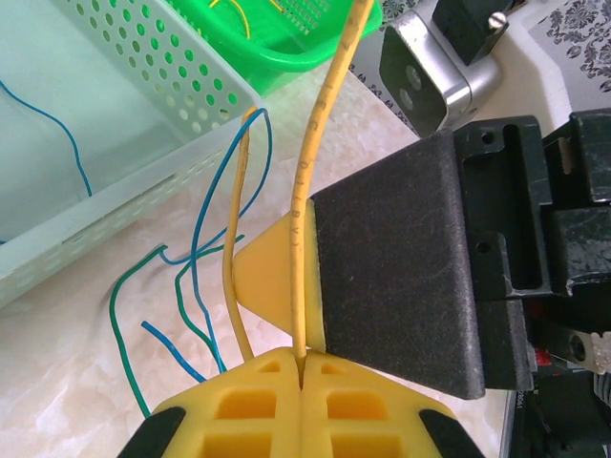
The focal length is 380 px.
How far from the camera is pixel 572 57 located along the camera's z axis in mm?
453

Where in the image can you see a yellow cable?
(305,191)

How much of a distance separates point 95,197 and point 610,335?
0.623 feet

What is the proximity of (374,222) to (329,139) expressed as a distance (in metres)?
0.350

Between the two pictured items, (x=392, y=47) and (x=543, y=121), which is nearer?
(x=543, y=121)

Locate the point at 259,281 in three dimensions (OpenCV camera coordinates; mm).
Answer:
(-10, 13, 98)

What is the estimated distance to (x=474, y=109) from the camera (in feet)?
0.448

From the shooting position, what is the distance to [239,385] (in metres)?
0.073

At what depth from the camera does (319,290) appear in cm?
8.9

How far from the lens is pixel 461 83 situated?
12.5 cm

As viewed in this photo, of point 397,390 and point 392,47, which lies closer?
point 397,390

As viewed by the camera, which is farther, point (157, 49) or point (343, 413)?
point (157, 49)

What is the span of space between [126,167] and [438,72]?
0.754ft

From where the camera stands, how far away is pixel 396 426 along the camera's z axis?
2.36 inches

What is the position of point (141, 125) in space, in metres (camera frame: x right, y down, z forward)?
(-0.126, -0.086, 0.300)

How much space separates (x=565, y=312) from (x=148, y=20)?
30.1cm

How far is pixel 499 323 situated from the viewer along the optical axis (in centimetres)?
8.1

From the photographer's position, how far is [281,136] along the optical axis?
382 millimetres
